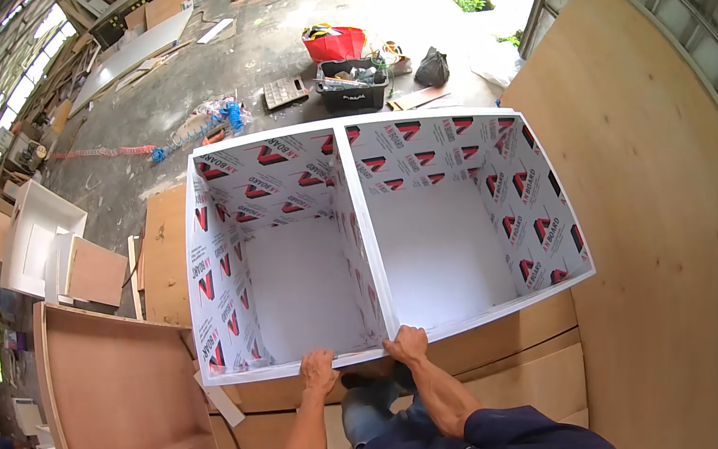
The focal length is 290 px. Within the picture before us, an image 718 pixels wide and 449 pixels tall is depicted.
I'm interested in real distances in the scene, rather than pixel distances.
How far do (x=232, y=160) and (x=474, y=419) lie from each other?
39.53 inches

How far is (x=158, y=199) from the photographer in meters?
1.711

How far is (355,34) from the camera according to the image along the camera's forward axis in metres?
1.756

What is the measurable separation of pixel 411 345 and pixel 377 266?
0.226 meters

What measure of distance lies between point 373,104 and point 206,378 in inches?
68.05

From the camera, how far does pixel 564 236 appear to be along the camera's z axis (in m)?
0.939

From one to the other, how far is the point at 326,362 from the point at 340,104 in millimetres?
1570

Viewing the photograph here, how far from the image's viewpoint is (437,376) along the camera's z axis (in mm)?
482

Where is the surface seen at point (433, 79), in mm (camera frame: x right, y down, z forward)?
(500, -1004, 1793)

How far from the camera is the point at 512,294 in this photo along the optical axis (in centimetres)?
127.9

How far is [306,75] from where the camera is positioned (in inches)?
78.00

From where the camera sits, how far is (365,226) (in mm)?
805

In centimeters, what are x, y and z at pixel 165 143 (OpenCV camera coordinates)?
(-150.9, -65.8, 187.1)

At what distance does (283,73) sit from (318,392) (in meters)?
2.225

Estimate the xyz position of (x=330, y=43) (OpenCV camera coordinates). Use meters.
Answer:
(-0.206, -1.264, 1.755)

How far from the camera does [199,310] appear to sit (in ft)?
2.304

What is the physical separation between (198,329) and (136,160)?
1.958m

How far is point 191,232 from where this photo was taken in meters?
0.779

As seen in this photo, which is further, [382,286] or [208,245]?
[208,245]
